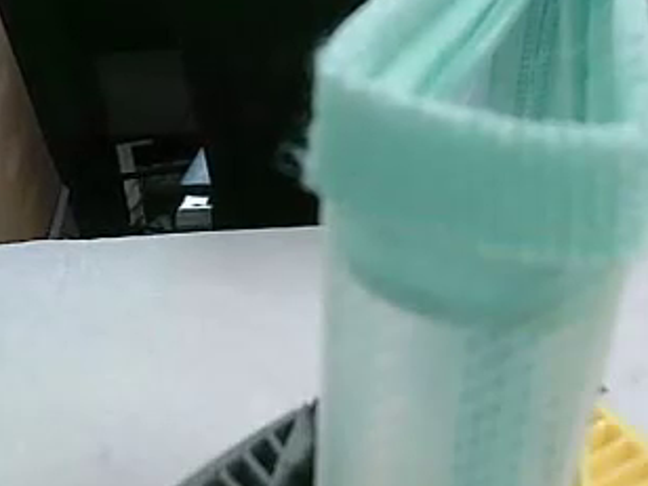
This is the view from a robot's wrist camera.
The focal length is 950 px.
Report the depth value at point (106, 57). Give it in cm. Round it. Depth: 155 centimetres.
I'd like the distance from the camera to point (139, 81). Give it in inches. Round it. Looks like 62 inches.
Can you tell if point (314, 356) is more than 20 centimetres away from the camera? yep
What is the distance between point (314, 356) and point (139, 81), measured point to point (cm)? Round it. The distance is about 127 centimetres.
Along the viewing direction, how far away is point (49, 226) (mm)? Maybe 1263 millimetres.
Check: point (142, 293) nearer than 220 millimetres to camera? nope
